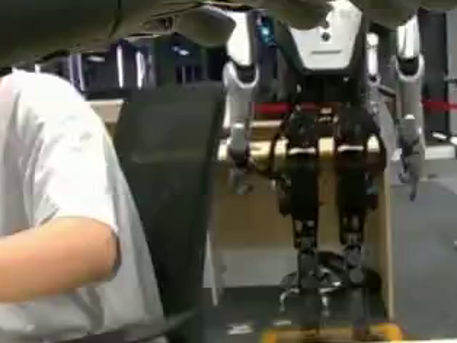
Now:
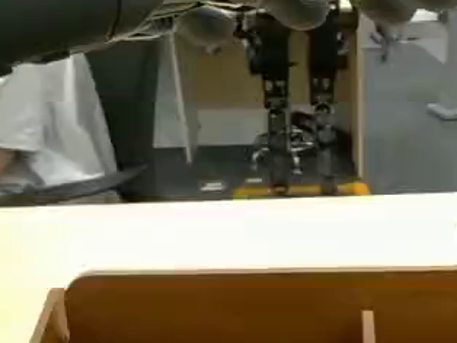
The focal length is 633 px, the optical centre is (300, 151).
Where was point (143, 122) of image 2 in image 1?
[195, 264]
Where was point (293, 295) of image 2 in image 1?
out of view
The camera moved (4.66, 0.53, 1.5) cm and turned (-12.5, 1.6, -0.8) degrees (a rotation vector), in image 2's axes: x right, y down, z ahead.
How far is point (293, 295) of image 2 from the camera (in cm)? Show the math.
Match in image 1: out of view, so can't triangulate
Estimated depth ≈ 20.2 cm
